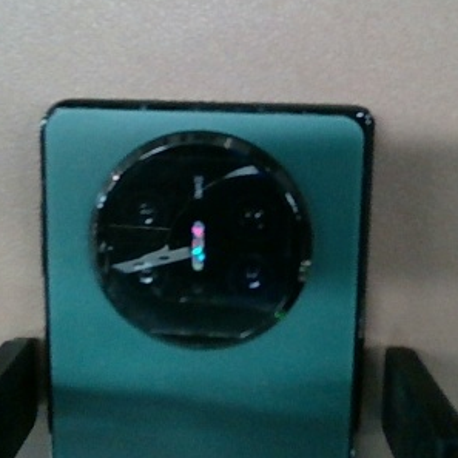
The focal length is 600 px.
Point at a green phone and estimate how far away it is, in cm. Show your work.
Location: (201, 310)
Edge pixels: (47, 305), (361, 305)
Apparent span = 361 - 47 = 314 px
Physical span: about 7.0 cm
Distance = focal length * physical span / apparent span = 600 * 7.0 / 314 = 13.4 cm
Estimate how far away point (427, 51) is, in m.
0.13
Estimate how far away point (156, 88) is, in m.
0.14
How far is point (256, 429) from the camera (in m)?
0.14
